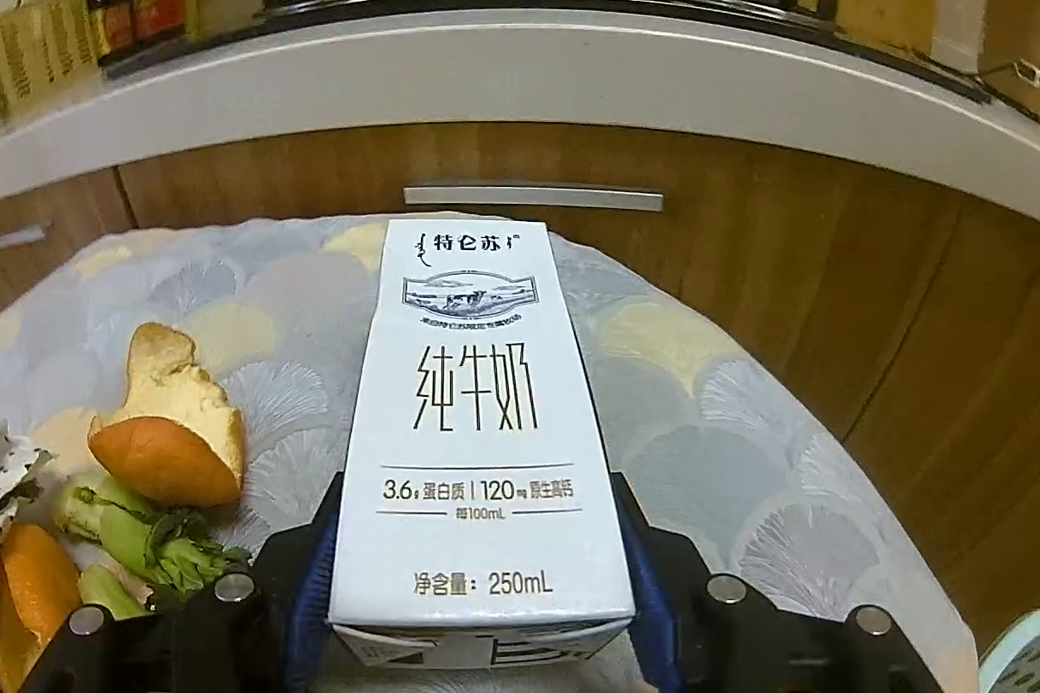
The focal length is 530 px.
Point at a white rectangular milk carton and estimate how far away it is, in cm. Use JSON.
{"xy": [482, 438], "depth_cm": 10.9}
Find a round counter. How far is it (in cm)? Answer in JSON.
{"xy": [725, 455], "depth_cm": 16.8}
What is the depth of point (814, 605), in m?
0.127
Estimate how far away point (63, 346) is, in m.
0.224
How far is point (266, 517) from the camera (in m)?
0.161
